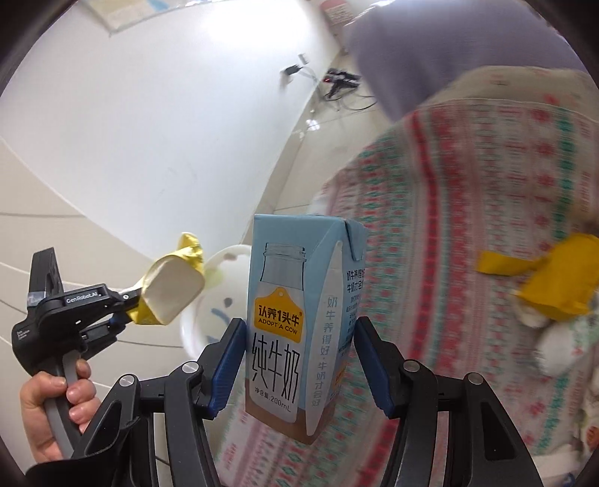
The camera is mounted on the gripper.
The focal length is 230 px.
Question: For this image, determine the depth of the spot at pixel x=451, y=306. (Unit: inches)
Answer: Maybe 5.8 in.

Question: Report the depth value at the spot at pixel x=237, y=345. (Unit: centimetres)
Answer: The depth is 9.5 cm.

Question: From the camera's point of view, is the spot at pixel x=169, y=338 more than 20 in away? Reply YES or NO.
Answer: NO.

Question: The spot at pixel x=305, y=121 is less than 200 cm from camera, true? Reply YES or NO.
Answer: YES.

